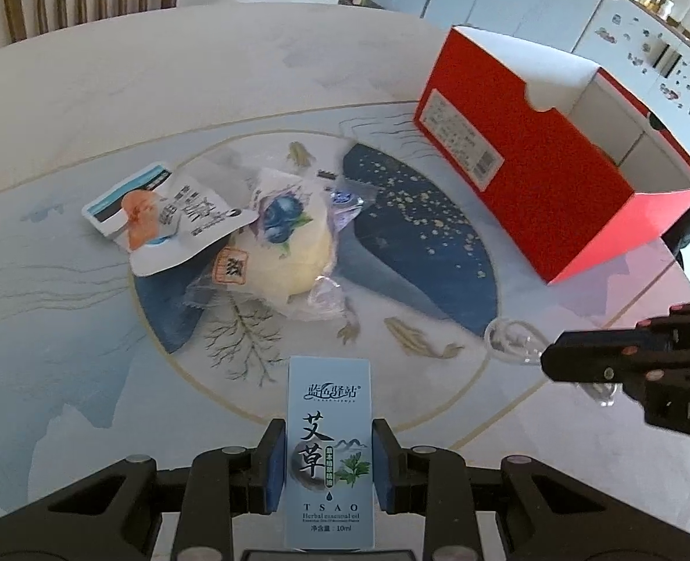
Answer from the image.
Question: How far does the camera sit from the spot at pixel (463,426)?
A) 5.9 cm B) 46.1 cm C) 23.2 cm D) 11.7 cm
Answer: C

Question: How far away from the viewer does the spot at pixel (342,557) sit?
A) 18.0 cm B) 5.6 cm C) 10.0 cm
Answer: B

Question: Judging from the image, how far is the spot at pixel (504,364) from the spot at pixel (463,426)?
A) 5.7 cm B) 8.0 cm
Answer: A

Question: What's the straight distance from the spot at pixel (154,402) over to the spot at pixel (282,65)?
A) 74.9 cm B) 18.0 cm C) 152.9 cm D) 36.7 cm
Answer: D

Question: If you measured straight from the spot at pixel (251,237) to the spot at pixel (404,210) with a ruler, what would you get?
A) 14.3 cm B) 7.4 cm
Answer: A

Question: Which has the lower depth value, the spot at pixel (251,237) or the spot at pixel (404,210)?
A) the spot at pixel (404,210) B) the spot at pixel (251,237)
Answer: B

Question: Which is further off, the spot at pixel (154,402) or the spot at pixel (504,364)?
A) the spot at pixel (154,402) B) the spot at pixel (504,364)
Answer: B

